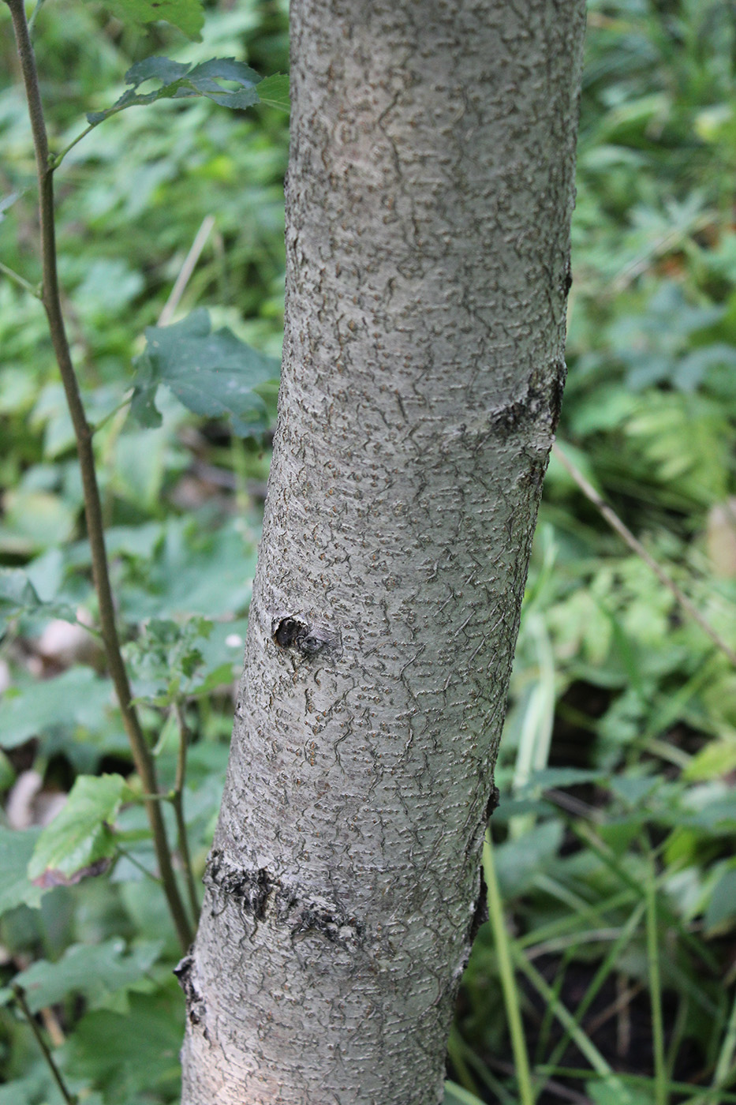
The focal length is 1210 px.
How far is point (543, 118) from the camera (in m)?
0.359
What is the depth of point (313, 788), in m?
0.438
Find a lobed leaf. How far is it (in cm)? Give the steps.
Position in the image: (189, 84)
Opposite edges: (87, 115), (280, 86)
Apparent span = √((280 - 87)² + (115 - 86)²) = 195 px
True span ≈ 7.5 cm
Distance from the camera = focal length · true span / apparent span = 1210 · 7.5 / 195 = 46.5 cm
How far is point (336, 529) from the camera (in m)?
0.407
